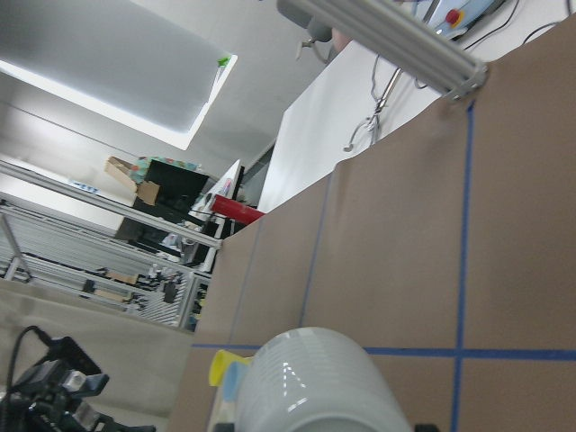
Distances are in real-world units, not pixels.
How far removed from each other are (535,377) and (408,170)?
0.380 m

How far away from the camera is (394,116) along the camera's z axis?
3.298 ft

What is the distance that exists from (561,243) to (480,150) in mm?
187

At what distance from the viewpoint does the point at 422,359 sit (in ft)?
1.695

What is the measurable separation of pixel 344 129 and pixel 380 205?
567mm

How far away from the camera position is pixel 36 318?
1.790m

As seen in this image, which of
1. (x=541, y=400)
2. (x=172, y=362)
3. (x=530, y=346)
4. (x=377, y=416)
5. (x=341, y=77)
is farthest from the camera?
(x=172, y=362)

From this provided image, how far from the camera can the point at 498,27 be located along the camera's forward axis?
78.0 cm

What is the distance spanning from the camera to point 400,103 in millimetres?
1006

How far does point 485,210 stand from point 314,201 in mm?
512

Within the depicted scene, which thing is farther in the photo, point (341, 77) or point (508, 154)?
point (341, 77)

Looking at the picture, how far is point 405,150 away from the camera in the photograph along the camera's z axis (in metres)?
0.720

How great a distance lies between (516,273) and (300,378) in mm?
378

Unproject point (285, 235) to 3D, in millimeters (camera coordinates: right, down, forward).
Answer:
(-9, 54, 1078)

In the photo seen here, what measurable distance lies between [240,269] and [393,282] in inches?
29.82

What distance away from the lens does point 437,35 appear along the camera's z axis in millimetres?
560

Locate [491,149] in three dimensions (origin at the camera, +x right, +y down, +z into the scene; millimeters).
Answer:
(263, -84, 540)

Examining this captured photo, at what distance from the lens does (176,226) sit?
1.566 metres

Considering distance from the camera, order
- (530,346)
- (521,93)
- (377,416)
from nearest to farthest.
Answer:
(377,416)
(530,346)
(521,93)

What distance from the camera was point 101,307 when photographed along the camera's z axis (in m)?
1.927

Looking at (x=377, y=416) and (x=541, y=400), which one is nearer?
(x=377, y=416)

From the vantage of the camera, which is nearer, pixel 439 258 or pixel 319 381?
pixel 319 381

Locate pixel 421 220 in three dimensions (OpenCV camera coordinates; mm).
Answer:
(196, 8, 615)
